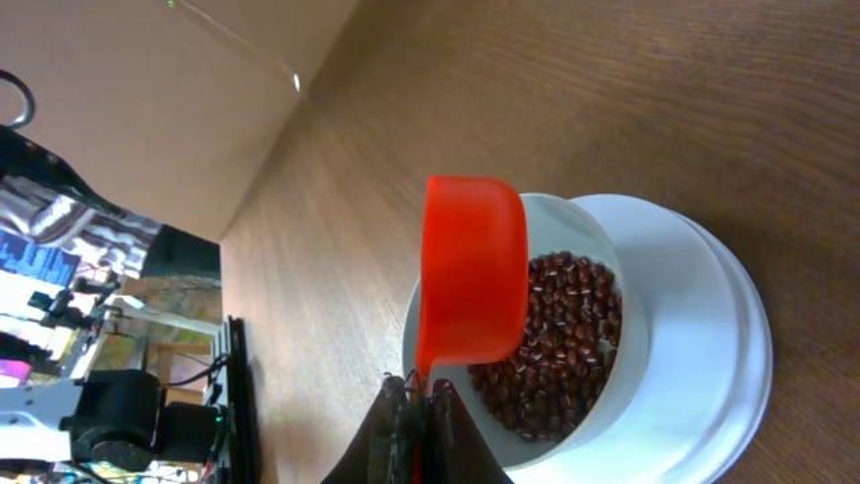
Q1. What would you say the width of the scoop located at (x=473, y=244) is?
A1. 2.5 cm

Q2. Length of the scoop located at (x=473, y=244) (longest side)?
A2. 4.6 cm

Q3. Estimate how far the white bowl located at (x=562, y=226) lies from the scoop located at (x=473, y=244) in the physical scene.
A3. 11.9 cm

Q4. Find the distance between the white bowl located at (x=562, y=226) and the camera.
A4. 20.6 cm

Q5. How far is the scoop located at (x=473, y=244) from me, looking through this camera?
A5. 10.0 cm

